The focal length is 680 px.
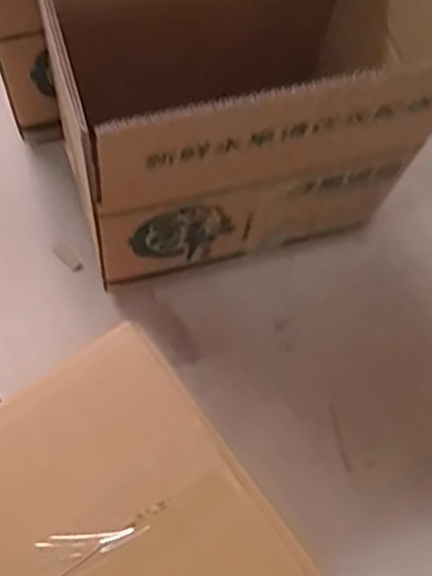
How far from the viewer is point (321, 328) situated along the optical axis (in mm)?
734

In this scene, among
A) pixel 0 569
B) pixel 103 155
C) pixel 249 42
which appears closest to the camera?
pixel 0 569

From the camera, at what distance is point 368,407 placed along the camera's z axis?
2.315ft

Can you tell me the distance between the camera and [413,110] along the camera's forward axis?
0.545 metres

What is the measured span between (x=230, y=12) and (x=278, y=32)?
0.188ft

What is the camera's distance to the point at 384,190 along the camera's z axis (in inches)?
26.57

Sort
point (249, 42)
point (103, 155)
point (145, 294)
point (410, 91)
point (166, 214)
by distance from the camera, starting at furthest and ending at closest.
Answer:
point (145, 294), point (249, 42), point (166, 214), point (410, 91), point (103, 155)

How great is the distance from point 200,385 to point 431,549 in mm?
275

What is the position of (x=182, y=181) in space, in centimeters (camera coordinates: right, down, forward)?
(-2.7, -8.5, 53.4)

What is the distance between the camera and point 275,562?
0.364m

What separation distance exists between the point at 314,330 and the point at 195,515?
392mm

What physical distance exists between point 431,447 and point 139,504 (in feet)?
1.335

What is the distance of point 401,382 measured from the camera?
717 mm

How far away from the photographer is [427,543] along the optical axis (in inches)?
27.05

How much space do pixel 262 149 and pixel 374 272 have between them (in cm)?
30.1

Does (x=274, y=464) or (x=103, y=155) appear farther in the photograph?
(x=274, y=464)

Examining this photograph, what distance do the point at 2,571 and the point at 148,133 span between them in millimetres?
286

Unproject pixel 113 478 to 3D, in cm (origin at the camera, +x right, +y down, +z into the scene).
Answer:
(-5.7, 10.5, 37.2)

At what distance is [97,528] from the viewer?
0.361 m

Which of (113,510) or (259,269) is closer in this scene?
(113,510)

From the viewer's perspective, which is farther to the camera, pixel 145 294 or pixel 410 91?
pixel 145 294

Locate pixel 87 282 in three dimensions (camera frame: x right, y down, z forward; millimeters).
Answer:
(-143, -6, 739)

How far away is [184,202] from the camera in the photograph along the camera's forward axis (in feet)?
1.874
